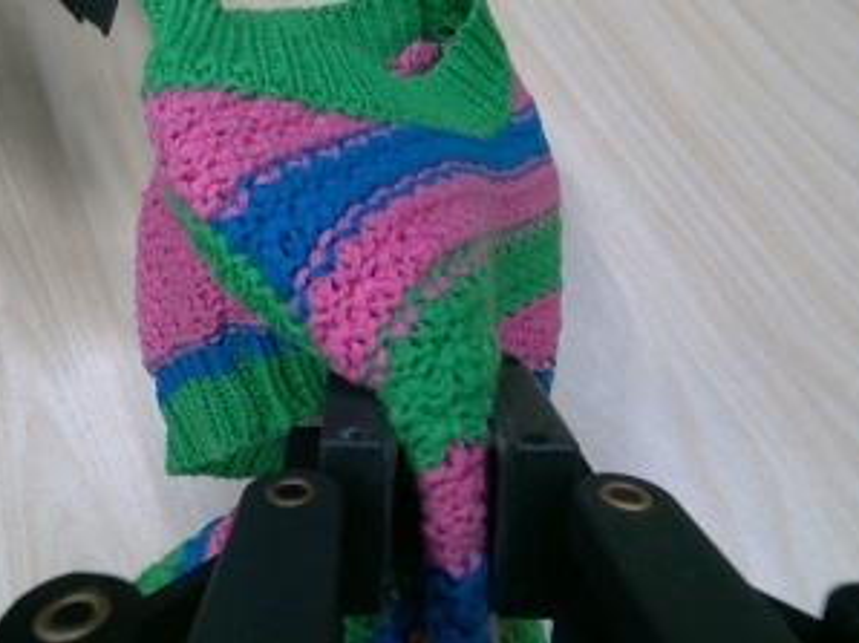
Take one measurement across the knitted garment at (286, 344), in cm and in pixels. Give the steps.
Physical span ≈ 9.2 cm
Opposite edges: (142, 344), (554, 344)
Span in pixels = 554 − 142 = 412 px
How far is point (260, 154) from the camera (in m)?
0.091
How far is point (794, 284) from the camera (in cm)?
19.9
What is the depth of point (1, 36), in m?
0.274
